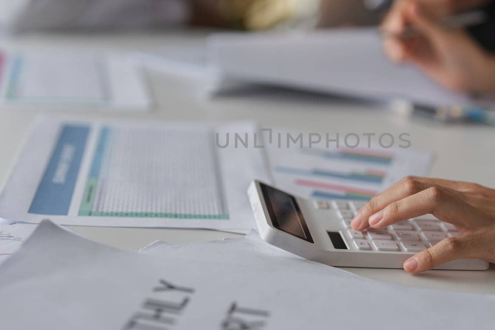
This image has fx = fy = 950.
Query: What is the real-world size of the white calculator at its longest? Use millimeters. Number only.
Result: 206
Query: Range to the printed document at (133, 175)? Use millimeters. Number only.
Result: 930
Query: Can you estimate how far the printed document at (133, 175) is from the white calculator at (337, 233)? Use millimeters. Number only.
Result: 229
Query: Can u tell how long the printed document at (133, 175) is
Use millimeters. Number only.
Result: 252
